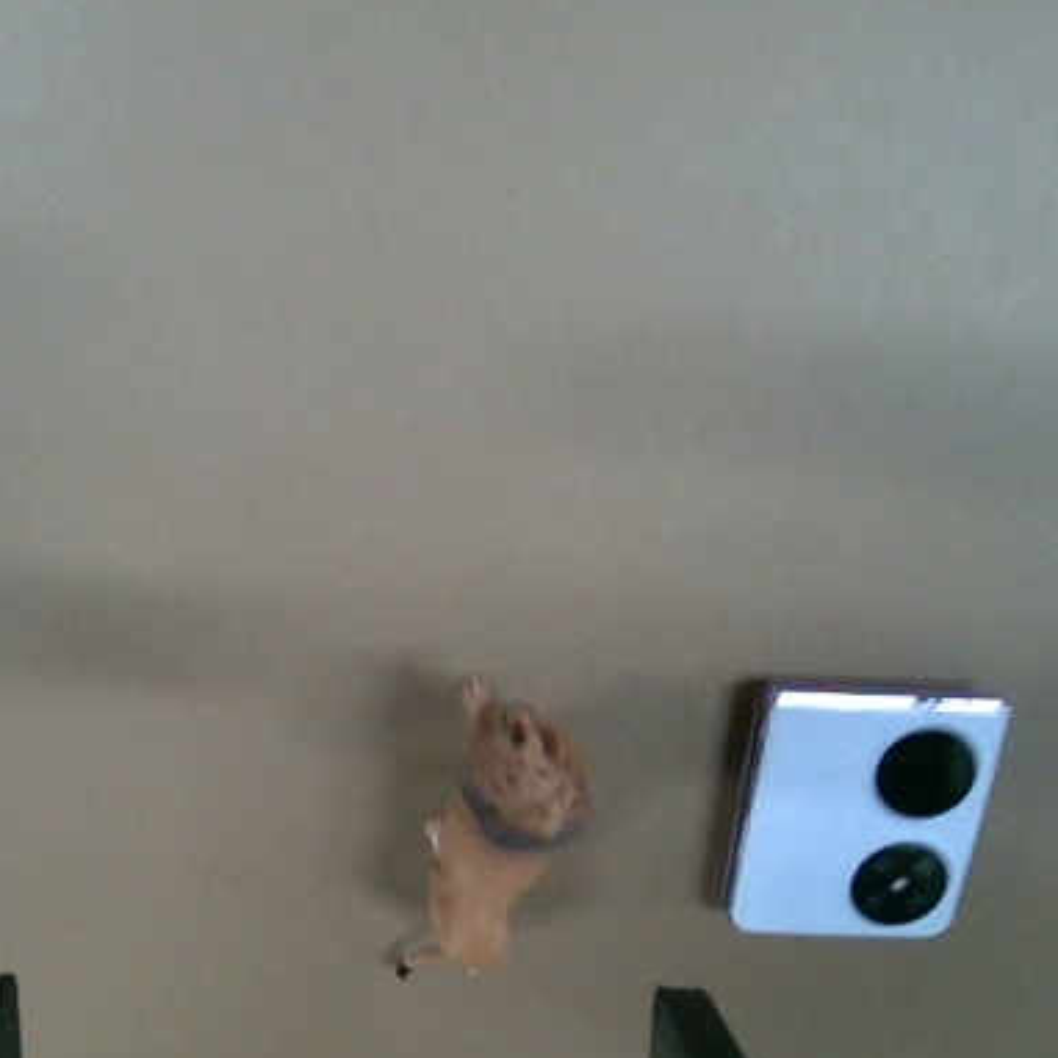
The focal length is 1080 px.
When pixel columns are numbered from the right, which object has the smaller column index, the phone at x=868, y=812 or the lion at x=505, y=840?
the phone
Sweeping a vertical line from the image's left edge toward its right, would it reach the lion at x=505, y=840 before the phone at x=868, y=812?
yes
